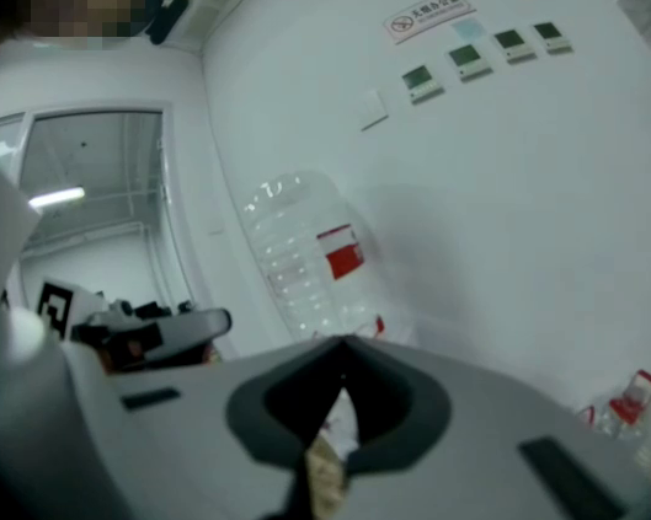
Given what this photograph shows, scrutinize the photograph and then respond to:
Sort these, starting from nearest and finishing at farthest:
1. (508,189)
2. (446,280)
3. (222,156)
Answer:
1. (508,189)
2. (446,280)
3. (222,156)

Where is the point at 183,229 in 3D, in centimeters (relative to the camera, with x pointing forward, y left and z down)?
(89.6, 78.7, -16.0)

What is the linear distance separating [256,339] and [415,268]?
100.3cm

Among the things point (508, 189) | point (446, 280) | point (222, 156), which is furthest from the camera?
point (222, 156)

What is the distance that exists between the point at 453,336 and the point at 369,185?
0.49m

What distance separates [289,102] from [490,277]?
84.0 cm

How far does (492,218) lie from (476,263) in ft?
0.37

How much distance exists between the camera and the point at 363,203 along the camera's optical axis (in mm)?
500

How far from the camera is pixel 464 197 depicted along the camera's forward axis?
1.110 ft

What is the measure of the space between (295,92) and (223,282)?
3.246 feet

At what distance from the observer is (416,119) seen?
0.34m

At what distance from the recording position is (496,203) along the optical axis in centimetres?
29.8

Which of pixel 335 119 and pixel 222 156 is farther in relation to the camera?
pixel 222 156

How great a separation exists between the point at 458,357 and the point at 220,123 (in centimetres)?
156.1

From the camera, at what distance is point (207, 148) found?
3.283 feet

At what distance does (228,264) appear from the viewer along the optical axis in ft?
3.40

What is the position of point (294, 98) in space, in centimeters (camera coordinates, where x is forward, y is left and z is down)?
(53.0, 12.1, -57.4)

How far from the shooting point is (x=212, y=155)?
3.267 ft

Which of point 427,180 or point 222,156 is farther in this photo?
point 222,156

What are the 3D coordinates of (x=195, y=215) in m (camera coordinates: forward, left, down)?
(0.944, 0.756, -0.245)

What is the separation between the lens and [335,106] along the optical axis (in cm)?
45.4

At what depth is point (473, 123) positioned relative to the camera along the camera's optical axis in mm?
273

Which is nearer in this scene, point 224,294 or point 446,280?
point 446,280
